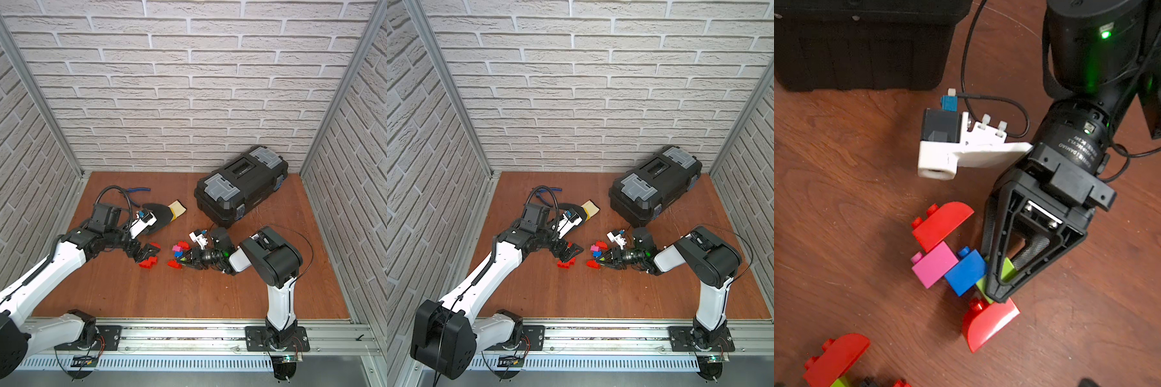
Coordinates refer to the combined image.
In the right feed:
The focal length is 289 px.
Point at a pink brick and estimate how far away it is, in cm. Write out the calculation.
Pixel: (933, 264)
Opposite edges: (916, 275), (950, 249)
Size in pixels = sqrt((950 - 916)**2 + (275 - 249)**2) = 43 px
Real size ~ 3.2 cm
Depth = focal length * real size / size in pixels = 289 * 3.2 / 43 = 21.5 cm
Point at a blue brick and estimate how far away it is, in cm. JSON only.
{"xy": [966, 272], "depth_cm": 21.9}
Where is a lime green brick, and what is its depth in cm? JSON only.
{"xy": [1009, 268], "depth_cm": 21.9}
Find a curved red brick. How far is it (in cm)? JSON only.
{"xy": [940, 224], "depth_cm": 22.6}
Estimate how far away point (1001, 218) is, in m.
0.215
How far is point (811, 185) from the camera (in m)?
0.289
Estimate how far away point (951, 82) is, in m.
0.362
